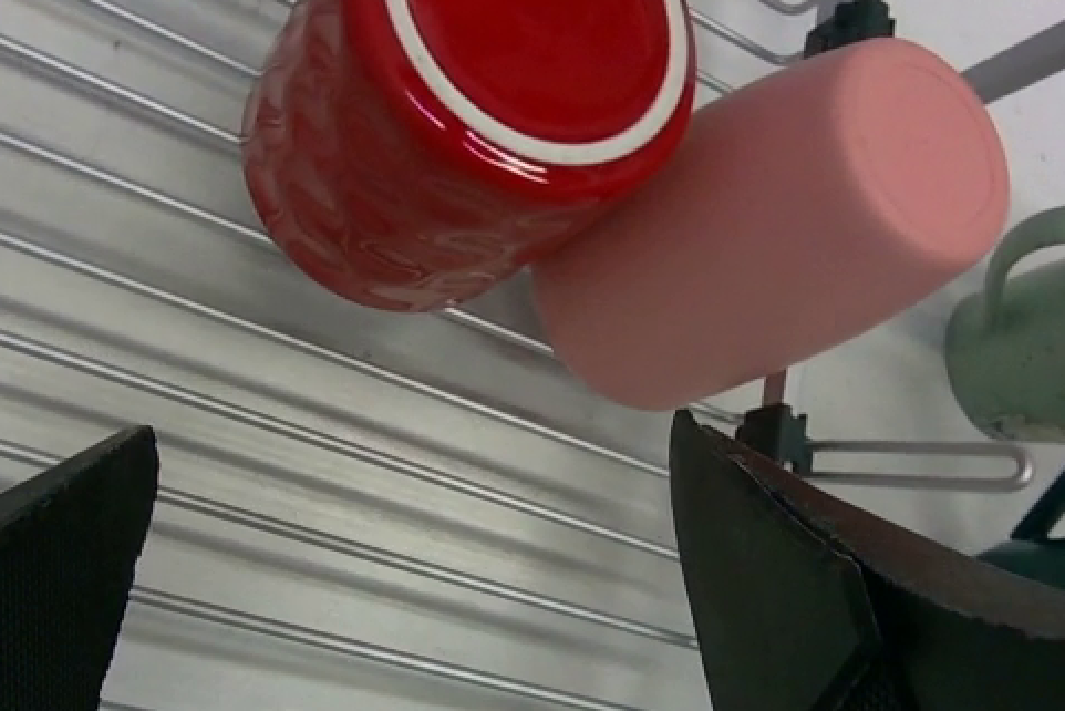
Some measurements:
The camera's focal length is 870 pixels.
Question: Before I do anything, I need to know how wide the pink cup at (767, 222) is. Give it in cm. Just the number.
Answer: 6.4

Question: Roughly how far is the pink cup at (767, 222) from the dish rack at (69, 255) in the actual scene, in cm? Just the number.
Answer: 19.1

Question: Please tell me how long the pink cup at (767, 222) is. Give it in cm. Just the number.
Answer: 11.8

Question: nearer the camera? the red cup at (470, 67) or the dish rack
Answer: red cup

